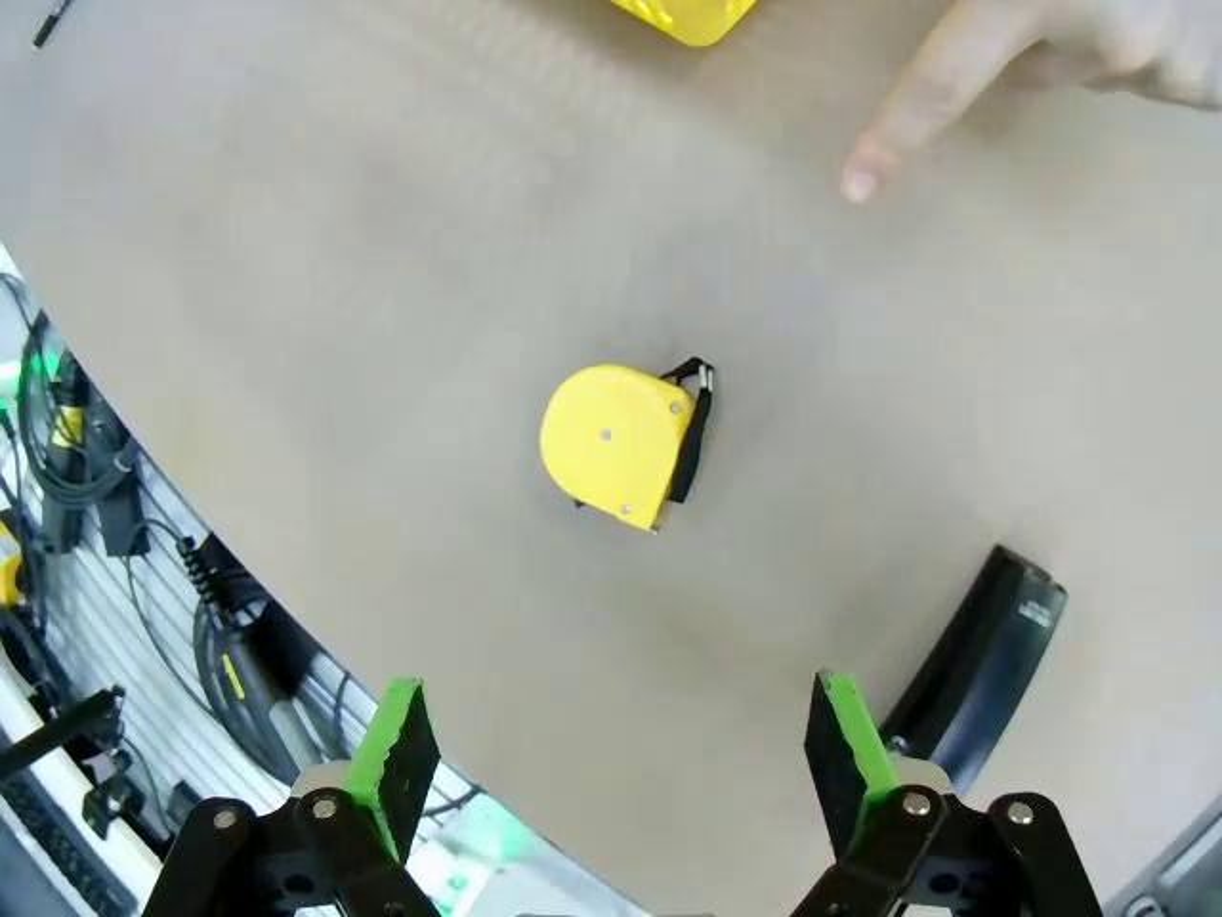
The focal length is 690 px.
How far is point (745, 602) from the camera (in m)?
0.298
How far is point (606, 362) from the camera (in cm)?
29.2
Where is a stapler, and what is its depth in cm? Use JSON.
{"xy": [974, 652], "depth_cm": 24.8}
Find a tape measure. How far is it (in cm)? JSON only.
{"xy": [621, 446], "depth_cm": 27.4}
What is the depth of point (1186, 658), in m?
0.256
